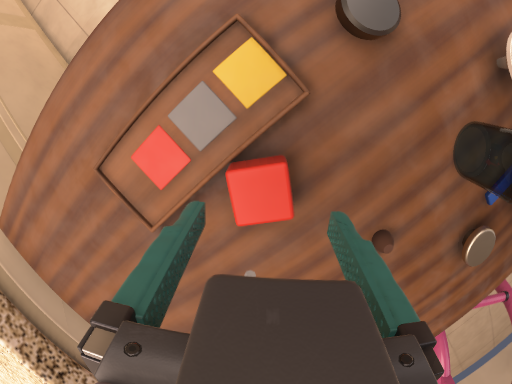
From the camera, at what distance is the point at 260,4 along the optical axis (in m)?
0.200

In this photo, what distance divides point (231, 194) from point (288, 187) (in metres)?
0.050

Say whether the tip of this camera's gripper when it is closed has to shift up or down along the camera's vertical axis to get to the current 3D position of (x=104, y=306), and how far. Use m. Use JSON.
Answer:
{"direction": "down", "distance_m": 0.020}

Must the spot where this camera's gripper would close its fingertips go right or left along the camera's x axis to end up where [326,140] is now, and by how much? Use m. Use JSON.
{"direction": "right", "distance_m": 0.061}

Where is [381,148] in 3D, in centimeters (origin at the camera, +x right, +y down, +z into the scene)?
(12.8, -4.4, 24.3)

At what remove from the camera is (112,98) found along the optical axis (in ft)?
0.768

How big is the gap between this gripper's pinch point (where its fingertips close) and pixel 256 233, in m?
0.117

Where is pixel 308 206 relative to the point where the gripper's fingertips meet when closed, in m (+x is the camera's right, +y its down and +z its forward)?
(0.047, -0.002, 0.100)

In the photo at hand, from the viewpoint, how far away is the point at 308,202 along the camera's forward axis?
0.874ft

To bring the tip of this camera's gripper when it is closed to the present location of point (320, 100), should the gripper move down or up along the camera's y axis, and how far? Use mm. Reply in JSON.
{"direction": "up", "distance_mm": 103}

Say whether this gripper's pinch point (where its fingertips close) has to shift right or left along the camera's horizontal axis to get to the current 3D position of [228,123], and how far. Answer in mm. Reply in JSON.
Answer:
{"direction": "left", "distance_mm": 33}

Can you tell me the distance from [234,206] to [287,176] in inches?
2.14

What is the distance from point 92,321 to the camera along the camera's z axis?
62mm

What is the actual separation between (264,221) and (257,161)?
0.181 feet

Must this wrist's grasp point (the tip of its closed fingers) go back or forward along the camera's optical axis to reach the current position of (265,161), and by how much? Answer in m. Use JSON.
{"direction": "forward", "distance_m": 0.064}

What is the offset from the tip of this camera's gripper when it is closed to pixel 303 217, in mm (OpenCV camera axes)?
(43, 10, 105)

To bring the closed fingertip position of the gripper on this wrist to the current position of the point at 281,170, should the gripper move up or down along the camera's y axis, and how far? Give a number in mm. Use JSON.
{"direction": "up", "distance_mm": 35}

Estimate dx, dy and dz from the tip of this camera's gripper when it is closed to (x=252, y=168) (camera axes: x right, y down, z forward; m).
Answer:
(-0.010, -0.037, 0.054)

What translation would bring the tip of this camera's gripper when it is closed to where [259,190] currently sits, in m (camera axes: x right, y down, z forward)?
(-0.004, -0.018, 0.059)

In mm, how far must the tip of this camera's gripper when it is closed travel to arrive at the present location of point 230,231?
122
